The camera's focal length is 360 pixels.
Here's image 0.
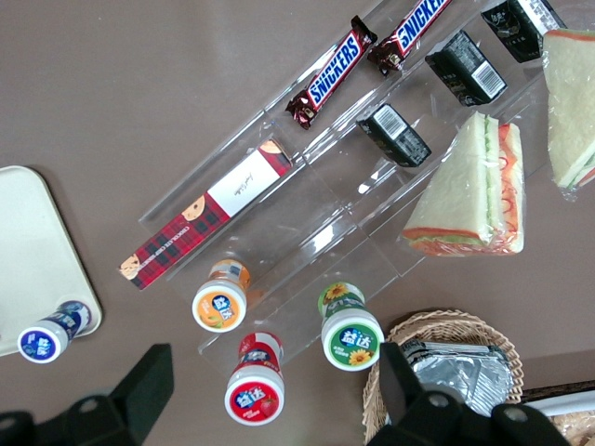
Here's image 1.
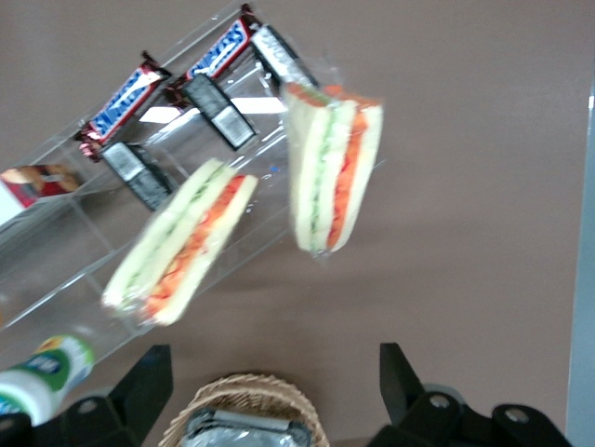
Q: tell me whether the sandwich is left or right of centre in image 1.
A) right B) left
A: B) left
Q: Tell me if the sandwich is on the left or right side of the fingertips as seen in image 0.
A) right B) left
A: A) right
